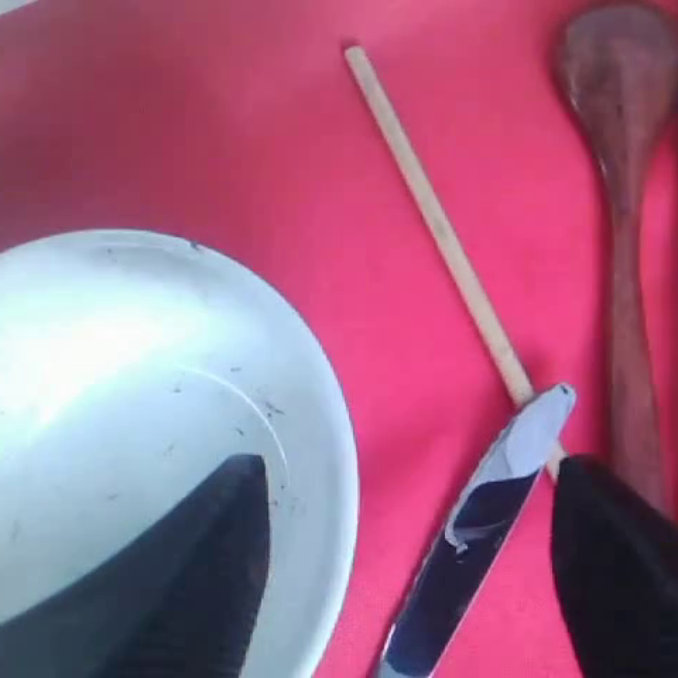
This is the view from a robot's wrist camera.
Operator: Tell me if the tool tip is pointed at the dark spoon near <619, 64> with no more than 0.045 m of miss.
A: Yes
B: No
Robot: B
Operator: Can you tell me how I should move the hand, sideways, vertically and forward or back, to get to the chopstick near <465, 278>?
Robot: Right 0.017 m; up 0.010 m; forward 0.098 m.
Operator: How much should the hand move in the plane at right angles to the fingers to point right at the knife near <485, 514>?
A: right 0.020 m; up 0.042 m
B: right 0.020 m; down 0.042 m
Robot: B
